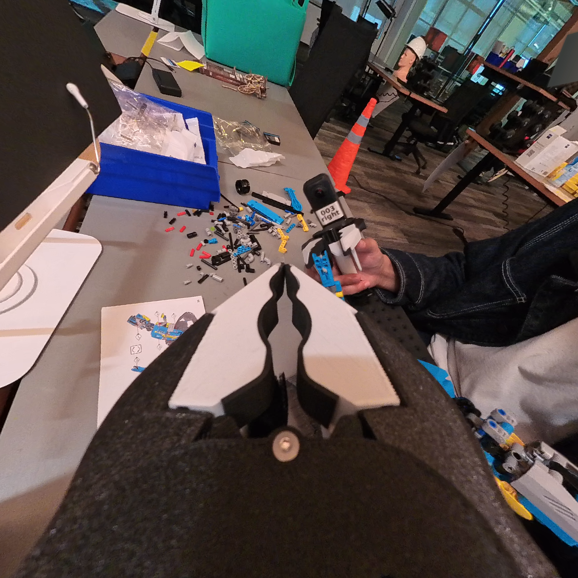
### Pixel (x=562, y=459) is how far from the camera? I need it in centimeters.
17.0

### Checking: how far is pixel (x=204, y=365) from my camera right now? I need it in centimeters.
7.4

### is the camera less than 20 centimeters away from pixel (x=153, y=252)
Nope

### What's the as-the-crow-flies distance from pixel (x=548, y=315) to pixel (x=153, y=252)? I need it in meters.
0.599

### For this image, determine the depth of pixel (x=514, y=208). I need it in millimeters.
3794

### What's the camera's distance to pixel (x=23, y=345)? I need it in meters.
0.268

